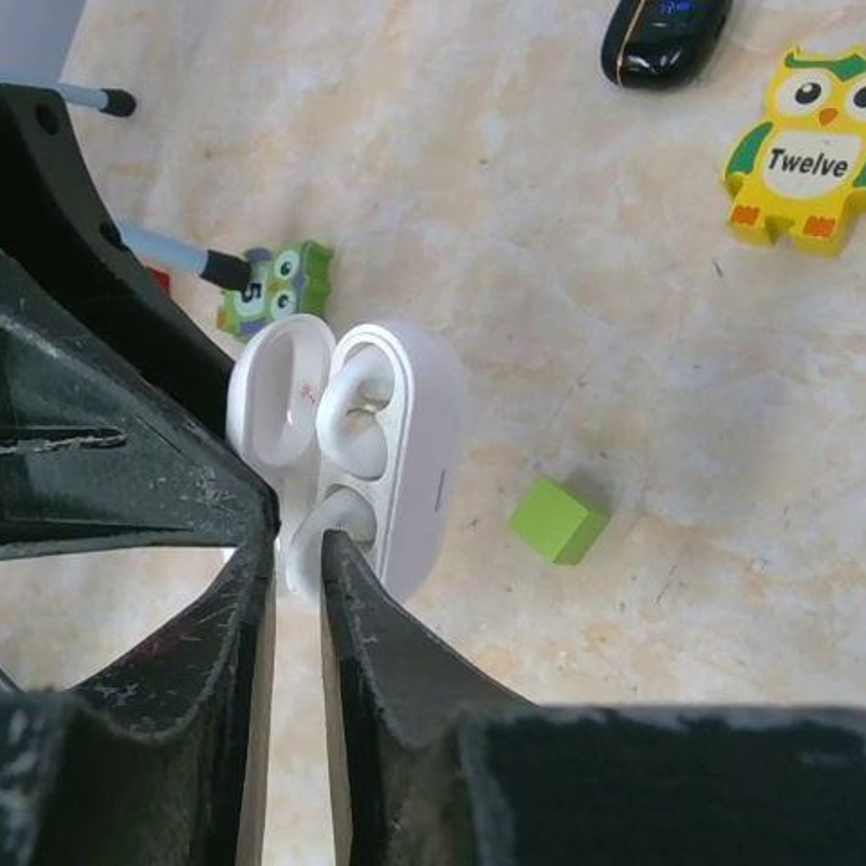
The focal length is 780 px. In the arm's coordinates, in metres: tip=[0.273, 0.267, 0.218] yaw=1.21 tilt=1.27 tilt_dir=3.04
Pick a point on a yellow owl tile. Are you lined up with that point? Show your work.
Yellow owl tile: at (810, 172)
Going straight down, the gripper lands at: (634, 618)
Gap right in the picture ≈ 0.088 m
Gap up in the picture ≈ 0.147 m
Picture right, in the arm's axes = (cos(yaw), sin(yaw)) = (cos(1.21), sin(1.21)) = (0.353, 0.936)
Picture up, in the arm's axes = (-sin(yaw), cos(yaw)) = (-0.936, 0.353)
Move = gap right × picture right + gap up × picture up = 0.088 × (0.353, 0.936) + 0.147 × (-0.936, 0.353) = (-0.107, 0.134) m
Target = tip + move = (0.273, 0.267) + (-0.107, 0.134) = (0.166, 0.401) m
Distance to move = √((-0.107)² + 0.134²) = 0.171 m
Lined up (within 0.02 m)? 0.171 ≥ 0.02, so no
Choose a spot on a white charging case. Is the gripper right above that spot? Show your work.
White charging case: at (289, 361)
Going straight down, the gripper lands at: (634, 618)
Gap right in the picture ≈ -0.002 m
Gap up in the picture ≈ 0.038 m
Picture right, in the arm's axes = (cos(yaw), sin(yaw)) = (cos(1.21), sin(1.21)) = (0.353, 0.936)
Picture up, in the arm's axes = (-sin(yaw), cos(yaw)) = (-0.936, 0.353)
Move = gap right × picture right + gap up × picture up = -0.002 × (0.353, 0.936) + 0.038 × (-0.936, 0.353) = (-0.036, 0.012) m
Target = tip + move = (0.273, 0.267) + (-0.036, 0.012) = (0.237, 0.279) m
Distance to move = √((-0.036)² + 0.012²) = 0.038 m
Lined up (within 0.02 m)? 0.038 ≥ 0.02, so no
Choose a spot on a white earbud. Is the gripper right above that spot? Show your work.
White earbud: at (354, 442)
Going straight down, the gripper lands at: (634, 618)
Gap right in the picture ≈ 0.008 m (measured in the arm's xy plane; from this camera angle, the point appears left of the landing spot)
Gap up in the picture ≈ 0.020 m
Picture right, in the arm's axes = (cos(yaw), sin(yaw)) = (cos(1.21), sin(1.21)) = (0.353, 0.936)
Picture up, in the arm's axes = (-sin(yaw), cos(yaw)) = (-0.936, 0.353)
Move = gap right × picture right + gap up × picture up = 0.008 × (0.353, 0.936) + 0.020 × (-0.936, 0.353) = (-0.016, 0.015) m
Target = tip + move = (0.273, 0.267) + (-0.016, 0.015) = (0.257, 0.282) m
Distance to move = √((-0.016)² + 0.015²) = 0.022 m
Lined up (within 0.02 m)? 0.022 ≥ 0.02, so no
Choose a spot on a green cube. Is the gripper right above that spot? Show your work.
Green cube: at (556, 522)
Going straight down, the gripper lands at: (634, 618)
Gap right in the picture ≈ -0.018 m
Gap up in the picture ≈ 0.035 m
Picture right, in the arm's axes = (cos(yaw), sin(yaw)) = (cos(1.21), sin(1.21)) = (0.353, 0.936)
Picture up, in the arm's axes = (-sin(yaw), cos(yaw)) = (-0.936, 0.353)
Move = gap right × picture right + gap up × picture up = -0.018 × (0.353, 0.936) + 0.035 × (-0.936, 0.353) = (-0.039, -0.004) m
Target = tip + move = (0.273, 0.267) + (-0.039, -0.004) = (0.234, 0.263) m
Distance to move = √((-0.039)² + (-0.004)²) = 0.039 m
Lined up (within 0.02 m)? 0.039 ≥ 0.02, so no
